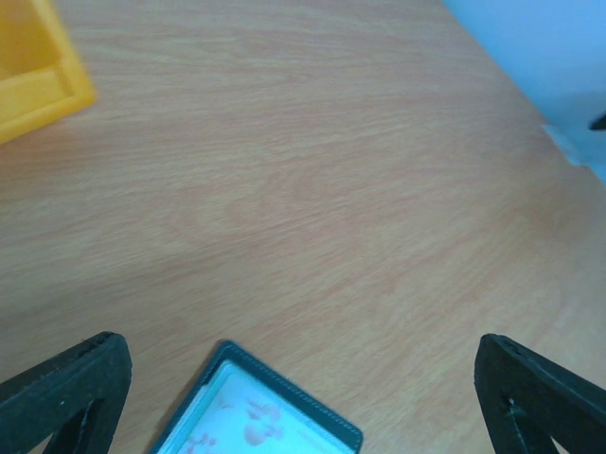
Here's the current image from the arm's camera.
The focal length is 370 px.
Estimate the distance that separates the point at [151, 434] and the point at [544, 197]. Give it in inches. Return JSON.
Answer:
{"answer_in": 20.4}
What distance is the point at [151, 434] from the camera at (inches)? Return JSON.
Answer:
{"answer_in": 7.3}
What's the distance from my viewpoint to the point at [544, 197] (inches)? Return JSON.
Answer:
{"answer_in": 19.1}
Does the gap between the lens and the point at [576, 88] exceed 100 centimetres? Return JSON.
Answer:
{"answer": false}
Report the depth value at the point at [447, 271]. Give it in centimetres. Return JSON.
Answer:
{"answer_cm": 33.6}
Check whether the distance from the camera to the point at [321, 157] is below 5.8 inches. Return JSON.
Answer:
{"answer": false}
